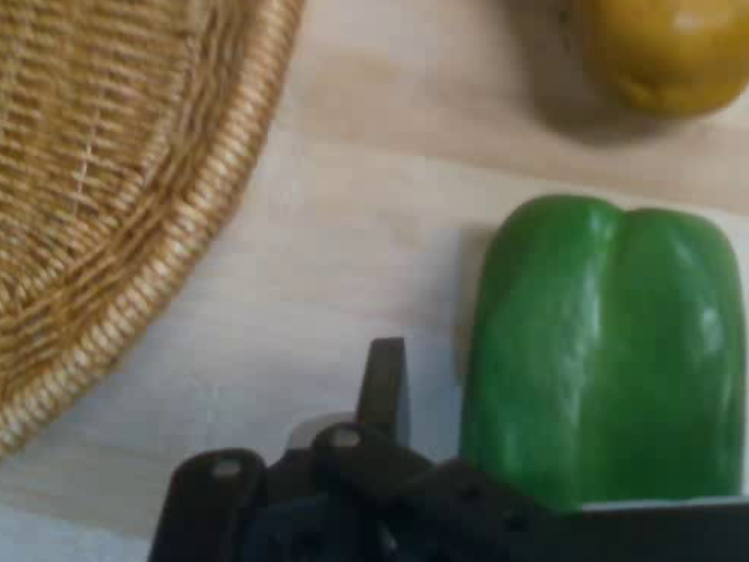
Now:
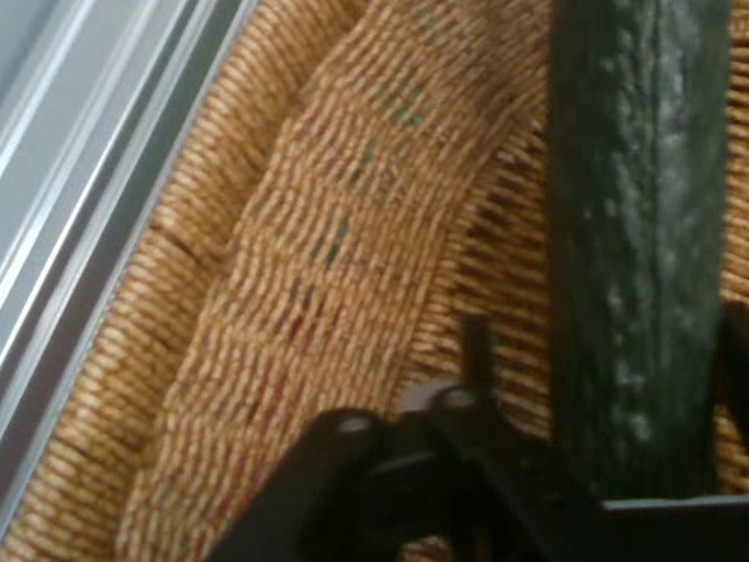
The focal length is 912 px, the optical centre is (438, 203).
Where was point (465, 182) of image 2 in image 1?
out of view
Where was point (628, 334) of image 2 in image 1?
out of view
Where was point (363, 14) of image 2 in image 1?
out of view
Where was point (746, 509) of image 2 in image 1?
on the gripper
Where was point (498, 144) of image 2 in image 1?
out of view
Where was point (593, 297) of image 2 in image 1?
out of view
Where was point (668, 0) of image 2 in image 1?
out of view
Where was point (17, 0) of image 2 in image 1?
out of view
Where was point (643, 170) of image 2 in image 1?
out of view
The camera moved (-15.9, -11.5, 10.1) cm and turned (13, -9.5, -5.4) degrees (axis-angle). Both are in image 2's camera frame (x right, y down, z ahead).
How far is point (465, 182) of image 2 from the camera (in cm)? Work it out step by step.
Same point in image 1: out of view, so can't triangulate
Depth ≈ 25.6 cm
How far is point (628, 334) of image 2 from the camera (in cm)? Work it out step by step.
Same point in image 1: out of view, so can't triangulate
Depth ≈ 15.7 cm
